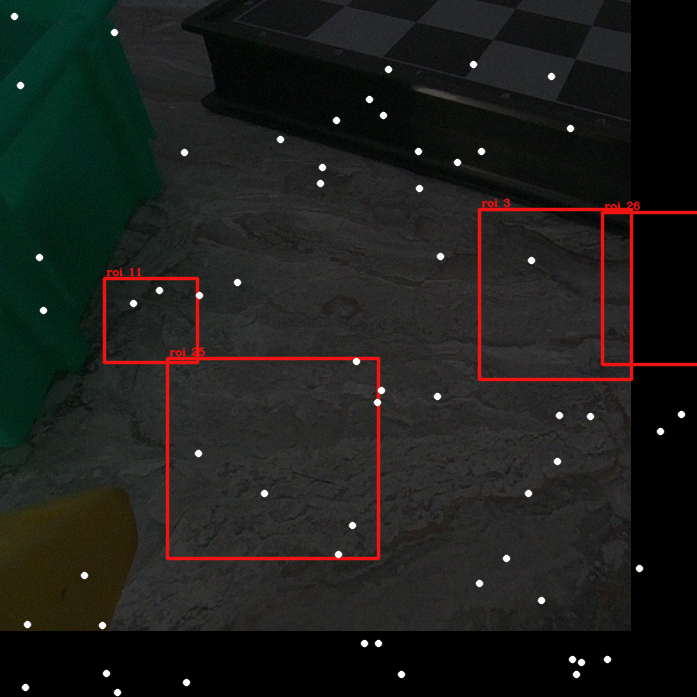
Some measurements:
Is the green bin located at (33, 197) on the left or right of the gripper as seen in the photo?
left
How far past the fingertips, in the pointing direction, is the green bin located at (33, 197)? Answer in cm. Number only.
8.3
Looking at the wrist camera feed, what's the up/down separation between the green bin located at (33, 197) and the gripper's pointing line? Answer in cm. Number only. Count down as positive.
-3.9
